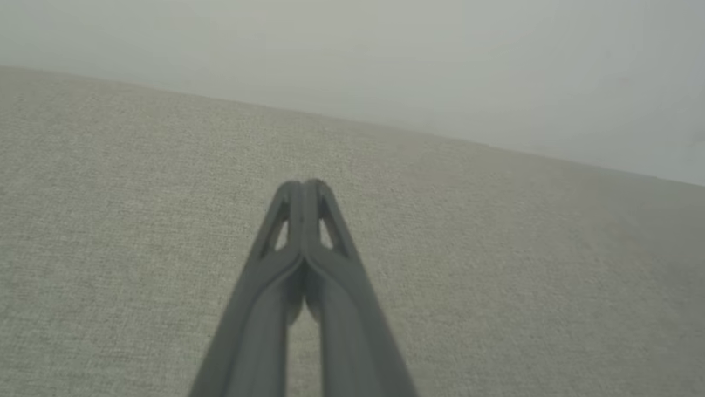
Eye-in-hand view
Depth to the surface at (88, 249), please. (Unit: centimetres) Around 22.3 cm.
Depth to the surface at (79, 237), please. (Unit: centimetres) Around 22.8 cm.
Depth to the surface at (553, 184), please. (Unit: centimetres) Around 42.9 cm.
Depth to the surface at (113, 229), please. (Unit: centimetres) Around 23.9 cm.
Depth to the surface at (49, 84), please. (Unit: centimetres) Around 36.5 cm.
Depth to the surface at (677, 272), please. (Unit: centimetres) Around 35.9 cm.
